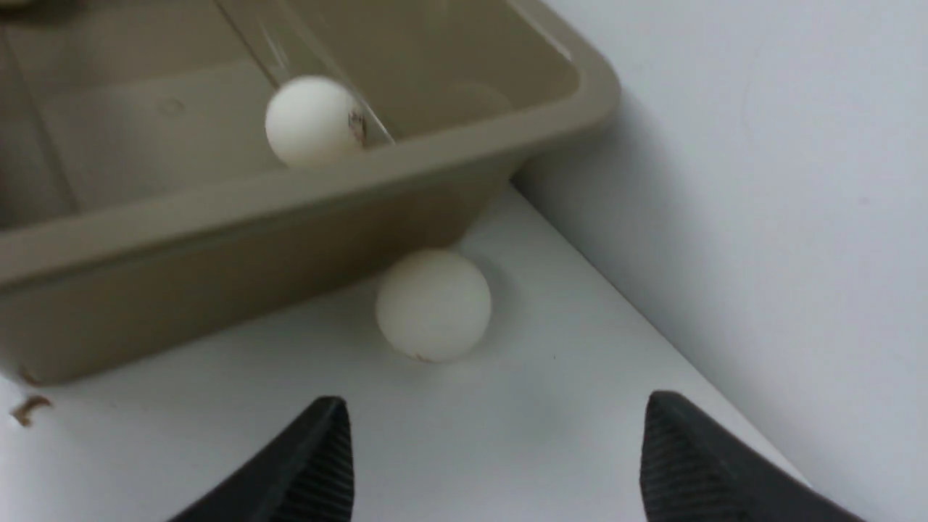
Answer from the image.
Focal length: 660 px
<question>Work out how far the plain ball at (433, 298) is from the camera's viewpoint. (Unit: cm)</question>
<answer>The distance between the lens and the plain ball at (433, 298) is 22.2 cm.</answer>
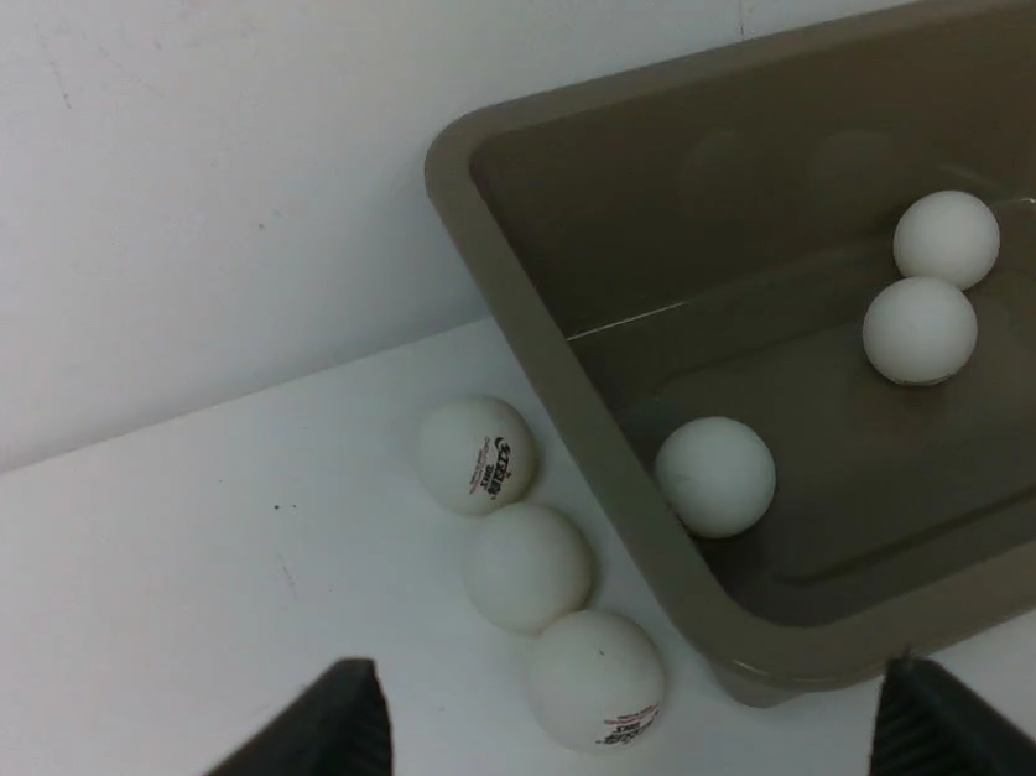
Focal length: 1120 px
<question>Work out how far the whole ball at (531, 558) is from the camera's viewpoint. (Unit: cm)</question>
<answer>The distance between the lens and the whole ball at (531, 558) is 32.4 cm.</answer>
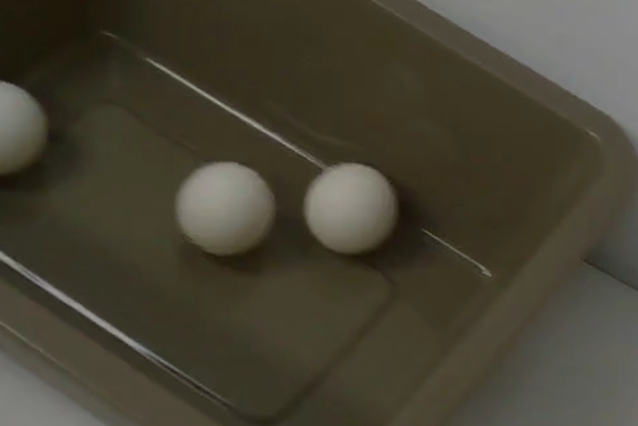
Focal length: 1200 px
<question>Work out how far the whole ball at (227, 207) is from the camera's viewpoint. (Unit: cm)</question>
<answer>The distance between the lens and the whole ball at (227, 207) is 49.9 cm.</answer>
